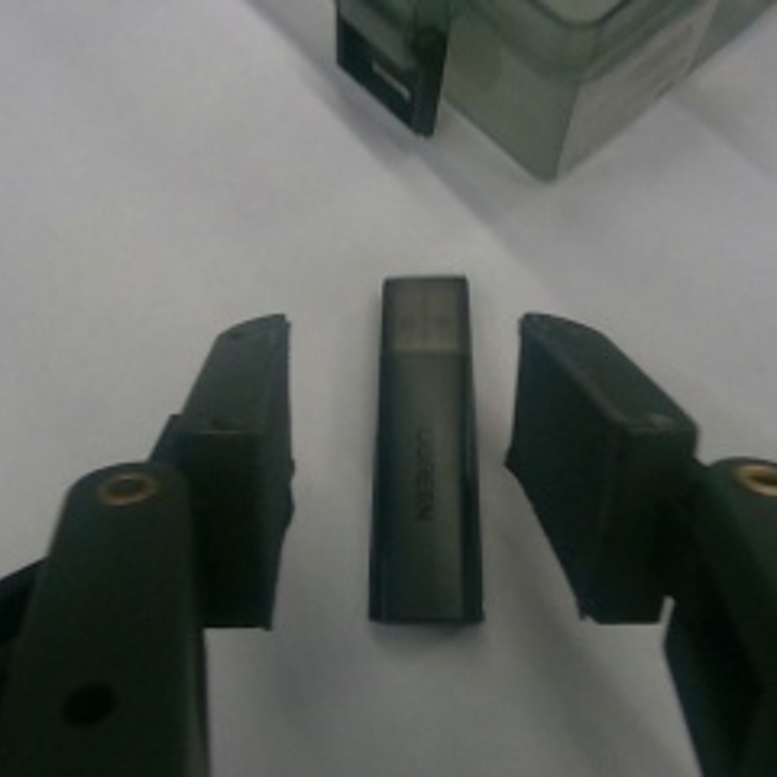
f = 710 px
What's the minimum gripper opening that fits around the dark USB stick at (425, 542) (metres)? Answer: 0.016 metres
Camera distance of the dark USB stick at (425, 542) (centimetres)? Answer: 11.3 centimetres
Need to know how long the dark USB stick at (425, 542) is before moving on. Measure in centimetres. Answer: 5.9 centimetres
